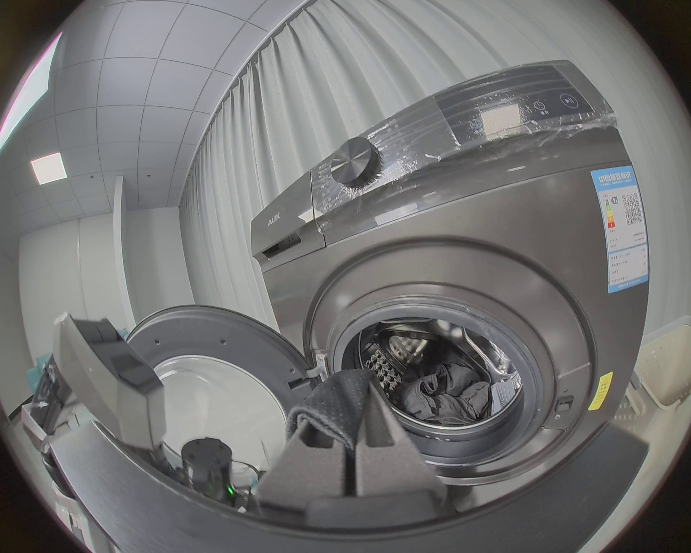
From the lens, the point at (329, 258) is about 26.0cm away.
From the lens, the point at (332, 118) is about 76.8cm away.
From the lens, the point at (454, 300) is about 18.2cm away.
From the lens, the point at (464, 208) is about 14.9cm away.
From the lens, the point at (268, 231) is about 33.1cm away.
